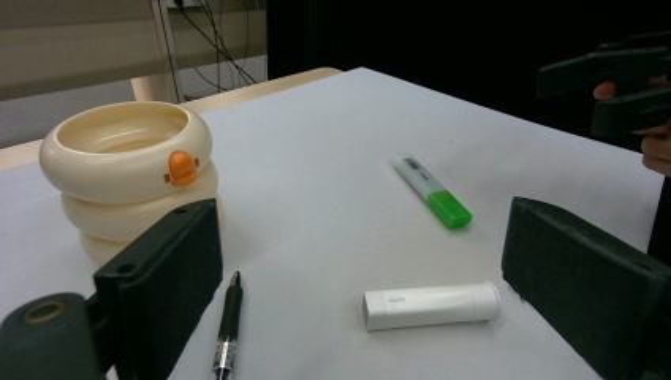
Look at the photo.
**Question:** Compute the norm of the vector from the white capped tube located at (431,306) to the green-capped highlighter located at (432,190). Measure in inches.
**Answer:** About 5.3 inches apart.

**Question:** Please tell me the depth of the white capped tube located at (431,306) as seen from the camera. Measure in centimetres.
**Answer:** Approximately 22.2 centimetres.

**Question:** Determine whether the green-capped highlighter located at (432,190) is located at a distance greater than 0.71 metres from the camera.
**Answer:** no

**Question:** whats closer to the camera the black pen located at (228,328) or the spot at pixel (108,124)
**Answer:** The black pen located at (228,328), I think.

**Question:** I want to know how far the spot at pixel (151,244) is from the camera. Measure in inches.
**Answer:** Its depth is about 2.8 inches.

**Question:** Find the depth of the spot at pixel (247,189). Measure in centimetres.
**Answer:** Roughly 34.1 centimetres from the viewpoint.

